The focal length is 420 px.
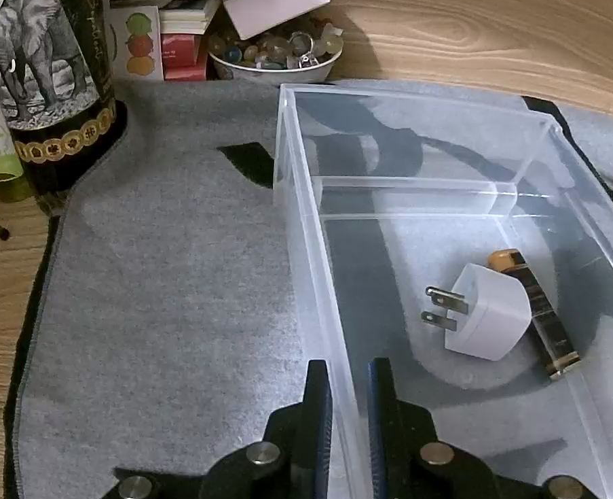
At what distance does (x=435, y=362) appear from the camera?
7.43 inches

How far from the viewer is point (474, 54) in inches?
15.21

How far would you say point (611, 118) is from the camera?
36.2 centimetres

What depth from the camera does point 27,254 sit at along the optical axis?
0.219m

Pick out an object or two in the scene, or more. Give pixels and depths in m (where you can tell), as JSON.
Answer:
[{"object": "dark battery", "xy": [538, 311]}, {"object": "white plug adapter", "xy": [487, 314], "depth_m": 0.166}, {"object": "wine bottle", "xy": [40, 32], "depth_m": 0.146}]

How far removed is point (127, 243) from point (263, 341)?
3.76 inches

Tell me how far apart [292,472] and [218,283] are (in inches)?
5.61

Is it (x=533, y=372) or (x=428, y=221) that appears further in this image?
(x=428, y=221)

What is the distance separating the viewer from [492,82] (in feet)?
1.358

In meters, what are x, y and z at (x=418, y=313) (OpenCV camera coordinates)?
(0.057, 0.032, 0.206)

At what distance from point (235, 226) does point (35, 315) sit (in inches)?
4.82

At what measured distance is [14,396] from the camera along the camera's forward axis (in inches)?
6.25

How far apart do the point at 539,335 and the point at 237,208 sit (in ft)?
0.594

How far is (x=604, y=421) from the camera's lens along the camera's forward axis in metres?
0.165

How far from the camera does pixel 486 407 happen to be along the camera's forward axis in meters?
0.175

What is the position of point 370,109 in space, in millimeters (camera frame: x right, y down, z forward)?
(31, -70, 200)

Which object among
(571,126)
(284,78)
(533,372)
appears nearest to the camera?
(533,372)

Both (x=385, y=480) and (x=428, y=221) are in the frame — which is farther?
(x=428, y=221)
